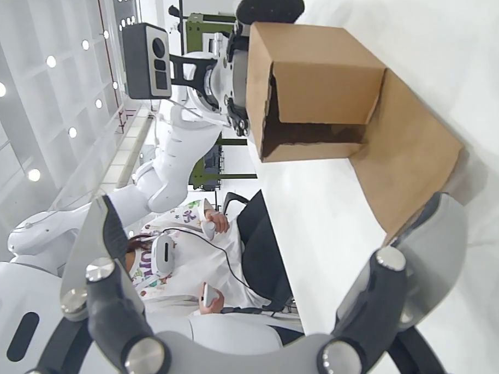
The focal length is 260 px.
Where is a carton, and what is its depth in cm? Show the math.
Pixel: (319, 95)
Edge pixels: (301, 159), (384, 64)
Size in the image = √((384 − 301)² + (159 − 64)²) = 126 px
Actual size ≈ 8.7 cm
Distance from the camera = focal length × actual size ÷ size in the image = 260 × 8.7 ÷ 126 = 18.0 cm
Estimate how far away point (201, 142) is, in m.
0.456
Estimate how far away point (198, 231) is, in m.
1.060
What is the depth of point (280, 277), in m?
0.883
